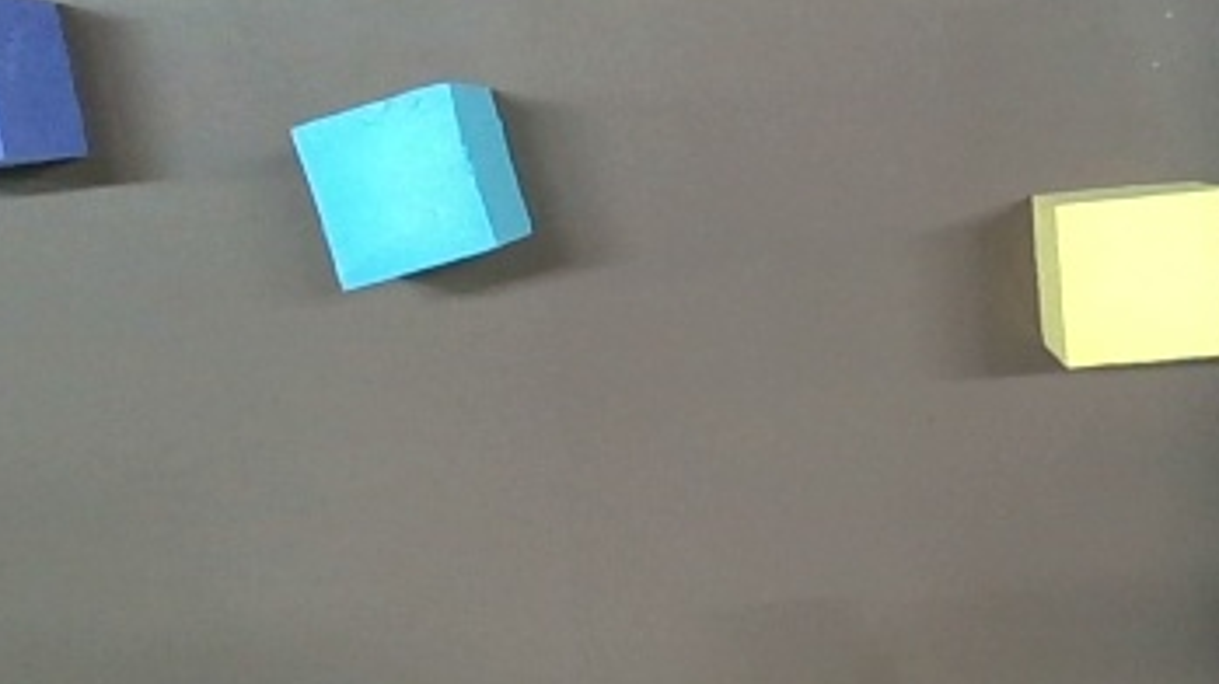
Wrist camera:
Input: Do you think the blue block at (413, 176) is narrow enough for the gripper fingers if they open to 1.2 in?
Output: no
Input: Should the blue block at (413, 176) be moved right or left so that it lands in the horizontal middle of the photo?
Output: right
